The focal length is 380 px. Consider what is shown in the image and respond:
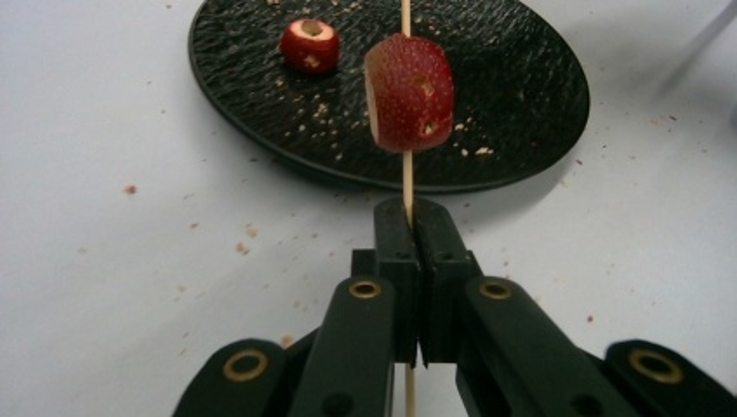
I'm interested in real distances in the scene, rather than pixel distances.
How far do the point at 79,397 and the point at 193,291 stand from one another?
1.65 inches

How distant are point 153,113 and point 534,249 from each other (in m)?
0.18

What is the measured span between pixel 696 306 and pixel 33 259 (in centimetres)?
25.5

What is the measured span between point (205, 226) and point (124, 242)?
0.03m

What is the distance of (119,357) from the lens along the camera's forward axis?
0.385 ft

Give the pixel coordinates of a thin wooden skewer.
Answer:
[405,172]

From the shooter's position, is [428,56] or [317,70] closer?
[428,56]

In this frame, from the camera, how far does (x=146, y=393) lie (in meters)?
0.11

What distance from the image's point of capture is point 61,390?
11.1 cm

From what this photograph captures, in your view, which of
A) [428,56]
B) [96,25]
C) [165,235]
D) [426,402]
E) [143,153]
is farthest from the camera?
[96,25]

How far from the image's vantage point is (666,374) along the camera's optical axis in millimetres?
55

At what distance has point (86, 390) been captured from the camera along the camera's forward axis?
0.11 metres

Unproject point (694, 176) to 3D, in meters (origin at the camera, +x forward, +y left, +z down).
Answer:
(0.202, -0.176, -0.018)

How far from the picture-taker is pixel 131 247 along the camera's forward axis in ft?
0.46

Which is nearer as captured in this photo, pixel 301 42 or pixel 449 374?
pixel 449 374

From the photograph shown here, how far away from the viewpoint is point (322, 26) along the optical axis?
192 mm

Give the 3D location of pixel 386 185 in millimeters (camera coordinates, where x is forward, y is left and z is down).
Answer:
(142, -7, -9)

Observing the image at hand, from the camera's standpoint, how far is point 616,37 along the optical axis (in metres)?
0.29

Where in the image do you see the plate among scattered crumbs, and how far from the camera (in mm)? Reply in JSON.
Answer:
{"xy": [331, 108], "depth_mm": 179}
